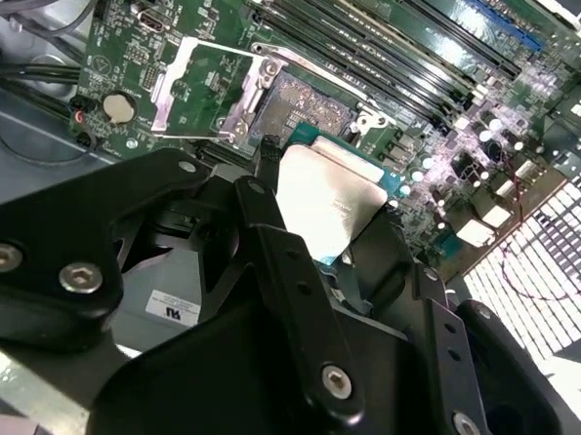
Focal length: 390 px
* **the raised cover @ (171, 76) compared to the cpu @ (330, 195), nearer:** The cpu.
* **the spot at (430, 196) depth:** 299mm.
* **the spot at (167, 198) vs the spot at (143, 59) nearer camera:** The spot at (167, 198).
